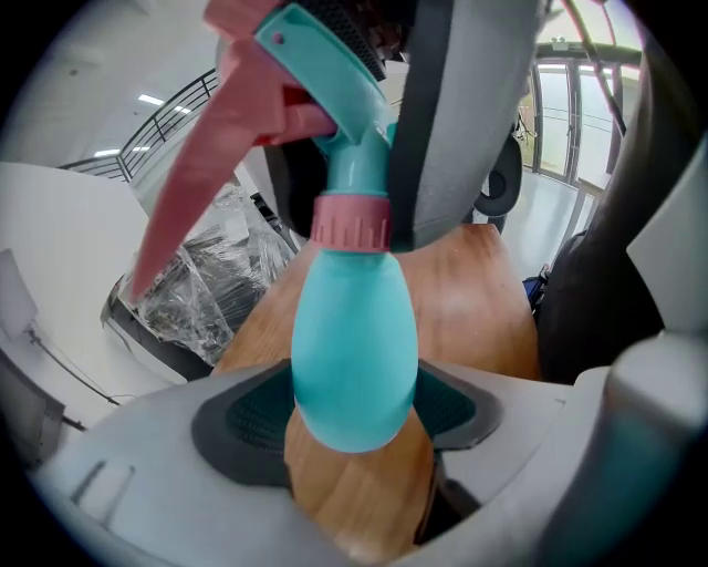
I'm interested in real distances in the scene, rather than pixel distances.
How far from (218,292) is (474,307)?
665mm

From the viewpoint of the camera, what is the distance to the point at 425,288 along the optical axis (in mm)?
298

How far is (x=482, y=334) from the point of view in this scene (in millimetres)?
203

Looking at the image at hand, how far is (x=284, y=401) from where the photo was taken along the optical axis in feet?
0.214

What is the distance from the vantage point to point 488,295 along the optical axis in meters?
0.242

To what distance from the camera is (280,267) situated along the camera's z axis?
0.701m

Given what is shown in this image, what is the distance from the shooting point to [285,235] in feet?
4.157

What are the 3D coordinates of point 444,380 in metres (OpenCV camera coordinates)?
(0.036, 0.040, 0.055)

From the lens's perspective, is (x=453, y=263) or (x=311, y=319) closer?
(x=311, y=319)

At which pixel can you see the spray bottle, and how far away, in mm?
[354, 353], 57 mm

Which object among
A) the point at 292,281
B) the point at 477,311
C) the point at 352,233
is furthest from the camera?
the point at 292,281

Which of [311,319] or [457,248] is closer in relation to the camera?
[311,319]

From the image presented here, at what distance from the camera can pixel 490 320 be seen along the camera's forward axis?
0.212m

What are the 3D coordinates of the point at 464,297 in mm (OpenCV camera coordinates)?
(191, 32, 257)

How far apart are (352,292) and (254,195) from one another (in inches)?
58.69

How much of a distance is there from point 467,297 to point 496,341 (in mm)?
88

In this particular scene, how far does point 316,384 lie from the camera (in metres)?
0.062

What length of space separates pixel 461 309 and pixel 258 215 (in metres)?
0.877
